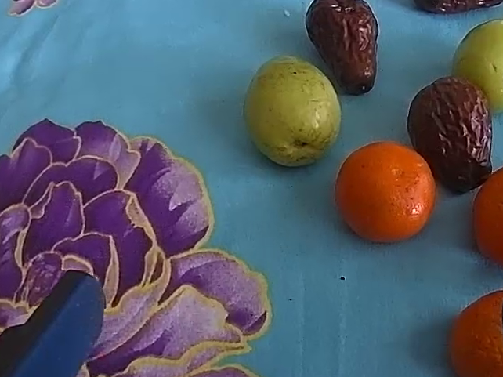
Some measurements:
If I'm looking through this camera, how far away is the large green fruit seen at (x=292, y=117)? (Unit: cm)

17.8 cm

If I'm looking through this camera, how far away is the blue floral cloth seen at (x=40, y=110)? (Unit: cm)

22.0 cm

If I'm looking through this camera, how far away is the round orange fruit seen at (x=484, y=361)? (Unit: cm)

12.2 cm

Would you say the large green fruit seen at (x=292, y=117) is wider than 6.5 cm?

no

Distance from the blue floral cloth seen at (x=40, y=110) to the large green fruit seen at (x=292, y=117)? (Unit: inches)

5.4 in

